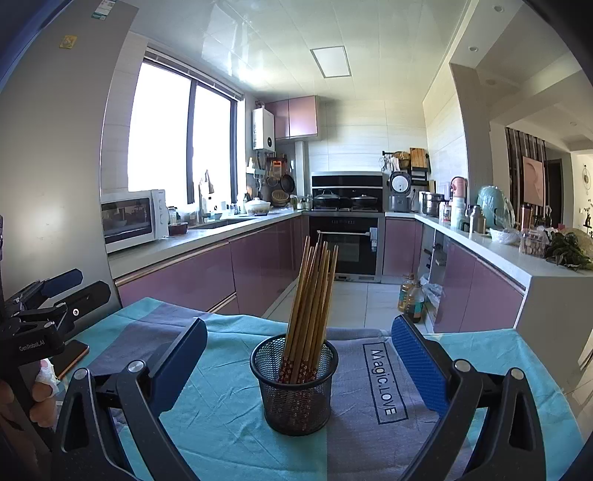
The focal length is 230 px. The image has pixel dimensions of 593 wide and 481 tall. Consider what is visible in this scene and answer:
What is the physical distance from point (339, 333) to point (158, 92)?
1.990m

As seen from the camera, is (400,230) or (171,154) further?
(400,230)

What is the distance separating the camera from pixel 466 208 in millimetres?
1383

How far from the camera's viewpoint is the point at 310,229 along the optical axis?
2.518 m

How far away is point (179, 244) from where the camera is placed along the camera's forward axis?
88.3 cm

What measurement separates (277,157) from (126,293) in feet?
8.800

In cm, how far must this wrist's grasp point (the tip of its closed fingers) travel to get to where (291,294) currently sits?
217.3

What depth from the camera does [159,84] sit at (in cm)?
115.0

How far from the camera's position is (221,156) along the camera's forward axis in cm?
218.1

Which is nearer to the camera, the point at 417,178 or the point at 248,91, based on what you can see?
the point at 248,91

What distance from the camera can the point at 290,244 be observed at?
7.447ft

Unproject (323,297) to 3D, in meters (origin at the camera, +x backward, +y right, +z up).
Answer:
(-0.256, 0.030, -0.048)

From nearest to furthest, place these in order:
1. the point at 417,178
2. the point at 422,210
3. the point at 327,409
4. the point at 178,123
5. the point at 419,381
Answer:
the point at 419,381 < the point at 327,409 < the point at 178,123 < the point at 422,210 < the point at 417,178

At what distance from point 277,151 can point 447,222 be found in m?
2.344

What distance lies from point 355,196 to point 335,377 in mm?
2534

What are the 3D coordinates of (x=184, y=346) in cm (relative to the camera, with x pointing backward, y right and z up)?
(-8.0, -4.7, -3.7)

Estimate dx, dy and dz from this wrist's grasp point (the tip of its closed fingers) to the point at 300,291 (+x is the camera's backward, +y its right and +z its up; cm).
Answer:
(-13.3, 0.1, -0.4)

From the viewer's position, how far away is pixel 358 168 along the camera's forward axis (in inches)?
106.08

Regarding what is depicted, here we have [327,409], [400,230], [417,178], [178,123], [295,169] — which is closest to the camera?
[327,409]

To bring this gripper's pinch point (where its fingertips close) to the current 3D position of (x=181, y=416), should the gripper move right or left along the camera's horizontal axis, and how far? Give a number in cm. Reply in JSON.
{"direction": "left", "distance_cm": 15.4}

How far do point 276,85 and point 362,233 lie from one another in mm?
1963

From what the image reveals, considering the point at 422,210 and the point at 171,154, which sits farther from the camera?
the point at 422,210

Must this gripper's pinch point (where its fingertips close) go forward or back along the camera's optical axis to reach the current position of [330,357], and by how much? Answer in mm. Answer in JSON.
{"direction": "forward", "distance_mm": 93}

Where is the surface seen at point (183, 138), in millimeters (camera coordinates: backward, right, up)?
(-1579, -975, 1002)

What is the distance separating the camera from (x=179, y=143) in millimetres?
1546

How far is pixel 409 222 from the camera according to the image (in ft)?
7.087

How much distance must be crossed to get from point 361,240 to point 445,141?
1426mm
